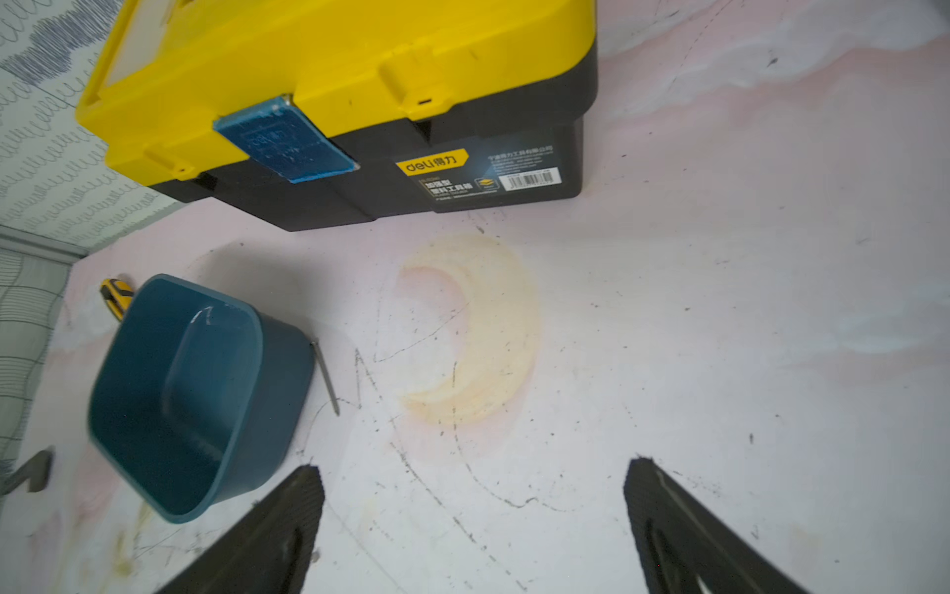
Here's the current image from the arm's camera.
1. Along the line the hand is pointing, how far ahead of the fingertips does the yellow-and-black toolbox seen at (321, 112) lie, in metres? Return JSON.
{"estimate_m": 0.133}
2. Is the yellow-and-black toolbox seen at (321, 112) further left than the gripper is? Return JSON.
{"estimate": true}
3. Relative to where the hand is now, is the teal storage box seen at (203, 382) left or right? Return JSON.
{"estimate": "left"}
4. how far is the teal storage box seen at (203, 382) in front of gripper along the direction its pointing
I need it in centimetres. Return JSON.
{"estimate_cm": 23.0}
